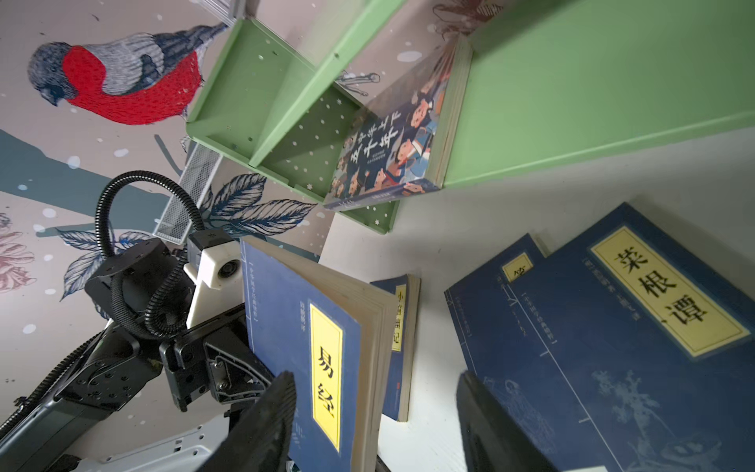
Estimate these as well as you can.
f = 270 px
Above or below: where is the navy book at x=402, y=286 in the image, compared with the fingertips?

In the image, the navy book at x=402, y=286 is above the fingertips.

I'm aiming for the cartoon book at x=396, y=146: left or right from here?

My answer: right.

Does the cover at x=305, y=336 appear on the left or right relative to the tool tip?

Hmm, left.

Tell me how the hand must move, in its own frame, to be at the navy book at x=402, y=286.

Shift 0.045 m right, 0.174 m down and 0.278 m forward.

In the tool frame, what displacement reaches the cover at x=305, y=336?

The hand-frame displacement from the fingertips to the cover at x=305, y=336 is 0.043 m left, 0.043 m down and 0.061 m forward.

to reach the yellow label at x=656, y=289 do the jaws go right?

Yep.

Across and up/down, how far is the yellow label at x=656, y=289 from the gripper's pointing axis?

Shift 0.210 m right and 0.037 m down.

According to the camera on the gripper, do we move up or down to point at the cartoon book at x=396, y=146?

Shift up.

